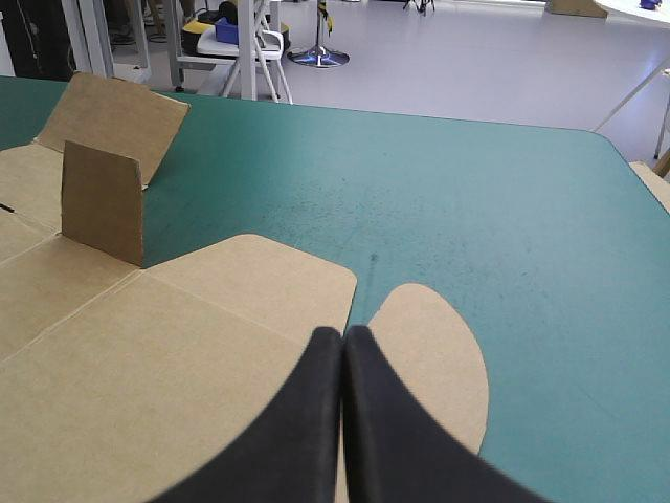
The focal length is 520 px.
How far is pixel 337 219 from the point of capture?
504mm

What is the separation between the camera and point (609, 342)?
1.302ft

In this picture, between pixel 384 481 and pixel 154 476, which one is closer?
pixel 384 481

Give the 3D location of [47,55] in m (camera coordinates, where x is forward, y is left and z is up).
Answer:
(1.830, 1.003, 0.603)

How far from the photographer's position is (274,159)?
59.8 centimetres

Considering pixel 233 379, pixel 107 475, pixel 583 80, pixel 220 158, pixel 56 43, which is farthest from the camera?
pixel 583 80

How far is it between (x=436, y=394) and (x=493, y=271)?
0.155m

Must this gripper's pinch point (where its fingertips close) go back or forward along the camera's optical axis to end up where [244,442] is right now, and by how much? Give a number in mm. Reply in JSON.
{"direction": "back", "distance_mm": 49}

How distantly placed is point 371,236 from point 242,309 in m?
0.152

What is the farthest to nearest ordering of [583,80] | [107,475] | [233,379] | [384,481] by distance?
1. [583,80]
2. [233,379]
3. [107,475]
4. [384,481]

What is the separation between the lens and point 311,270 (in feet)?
1.426

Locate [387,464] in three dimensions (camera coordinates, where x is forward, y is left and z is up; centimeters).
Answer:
(6.8, -0.7, -3.1)

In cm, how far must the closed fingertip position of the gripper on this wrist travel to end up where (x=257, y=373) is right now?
23.3

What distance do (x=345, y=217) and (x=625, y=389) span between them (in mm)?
270

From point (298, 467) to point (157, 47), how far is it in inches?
129.59

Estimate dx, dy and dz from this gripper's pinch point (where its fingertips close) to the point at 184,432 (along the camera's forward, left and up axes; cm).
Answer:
(17.8, 8.7, -8.6)

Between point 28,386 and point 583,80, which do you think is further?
point 583,80

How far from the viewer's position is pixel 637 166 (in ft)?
2.627

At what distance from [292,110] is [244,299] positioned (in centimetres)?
40.2

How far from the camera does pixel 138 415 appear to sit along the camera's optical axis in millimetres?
307

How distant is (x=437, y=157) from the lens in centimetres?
64.3

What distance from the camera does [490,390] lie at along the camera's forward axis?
0.348 metres

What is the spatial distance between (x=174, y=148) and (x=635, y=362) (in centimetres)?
49.9

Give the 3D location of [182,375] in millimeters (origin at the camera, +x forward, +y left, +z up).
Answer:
(334, 97, -95)

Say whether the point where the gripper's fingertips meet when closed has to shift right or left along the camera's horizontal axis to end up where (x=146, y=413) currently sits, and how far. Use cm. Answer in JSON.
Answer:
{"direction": "left", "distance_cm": 11.3}

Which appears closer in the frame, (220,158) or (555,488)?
(555,488)

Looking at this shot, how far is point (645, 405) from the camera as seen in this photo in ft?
1.149
